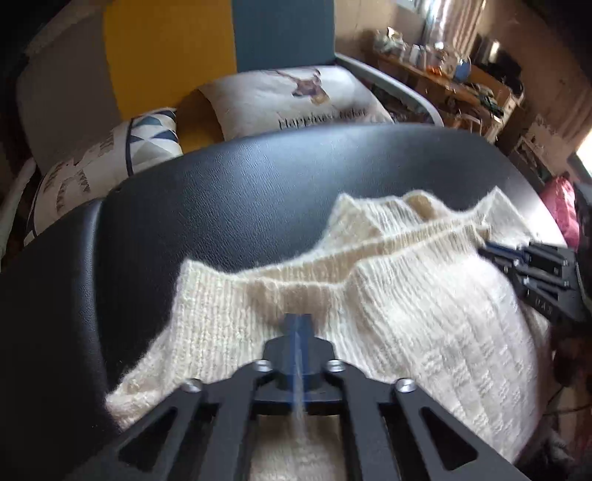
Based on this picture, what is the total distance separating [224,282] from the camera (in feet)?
0.442

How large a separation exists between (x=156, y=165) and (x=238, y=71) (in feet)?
1.849

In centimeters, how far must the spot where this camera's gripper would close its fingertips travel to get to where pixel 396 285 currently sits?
6.8

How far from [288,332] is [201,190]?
0.545 ft

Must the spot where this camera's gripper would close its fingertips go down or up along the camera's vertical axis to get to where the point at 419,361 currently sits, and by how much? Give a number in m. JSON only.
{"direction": "down", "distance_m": 0.026}

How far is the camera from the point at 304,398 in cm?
6.1

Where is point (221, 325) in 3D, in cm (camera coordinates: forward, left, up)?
(11.9, 4.2, -3.7)

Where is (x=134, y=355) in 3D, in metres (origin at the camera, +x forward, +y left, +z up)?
(0.124, 0.119, -0.071)

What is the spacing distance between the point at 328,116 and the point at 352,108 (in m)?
0.091

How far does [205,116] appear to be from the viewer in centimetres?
54.8

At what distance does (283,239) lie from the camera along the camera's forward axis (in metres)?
0.180

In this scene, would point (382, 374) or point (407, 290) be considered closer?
point (382, 374)

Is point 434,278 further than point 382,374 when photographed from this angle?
Yes

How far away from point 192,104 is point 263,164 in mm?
560

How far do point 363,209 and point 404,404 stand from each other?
150 mm

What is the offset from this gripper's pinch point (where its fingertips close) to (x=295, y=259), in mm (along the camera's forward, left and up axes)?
(41, 1, 34)

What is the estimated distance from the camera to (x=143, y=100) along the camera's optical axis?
1.430 ft

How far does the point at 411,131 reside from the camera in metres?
0.307

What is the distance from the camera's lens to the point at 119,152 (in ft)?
1.140

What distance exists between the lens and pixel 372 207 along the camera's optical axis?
17.9cm

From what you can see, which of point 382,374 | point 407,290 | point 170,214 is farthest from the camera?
point 170,214

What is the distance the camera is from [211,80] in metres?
0.498

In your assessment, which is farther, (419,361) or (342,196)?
(342,196)

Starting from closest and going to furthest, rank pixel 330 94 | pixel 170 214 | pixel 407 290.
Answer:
pixel 407 290
pixel 170 214
pixel 330 94

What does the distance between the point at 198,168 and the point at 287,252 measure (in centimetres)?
13.8

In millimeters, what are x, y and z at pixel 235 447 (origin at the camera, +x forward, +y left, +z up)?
(38, 14, -44)

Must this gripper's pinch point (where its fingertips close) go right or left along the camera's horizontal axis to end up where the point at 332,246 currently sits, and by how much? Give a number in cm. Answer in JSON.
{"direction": "right", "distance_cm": 2.7}
